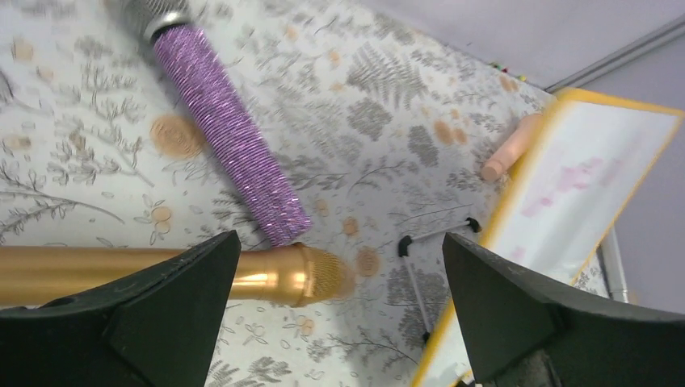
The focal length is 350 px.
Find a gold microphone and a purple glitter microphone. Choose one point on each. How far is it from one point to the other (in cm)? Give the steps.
Gold microphone: pixel (296, 276), depth ≈ 25.1 cm
Purple glitter microphone: pixel (157, 18), depth ≈ 25.5 cm
Gap in the image plane ≈ 21.6 cm
Depth gap = 25.5 − 25.1 = 0.4 cm
Total distance = √(gap in the image plane² + depth gap²) = √(21.6² + 0.4²) = 21.6 cm
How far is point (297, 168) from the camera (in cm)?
33.3
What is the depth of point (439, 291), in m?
0.393
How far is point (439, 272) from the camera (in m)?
0.404
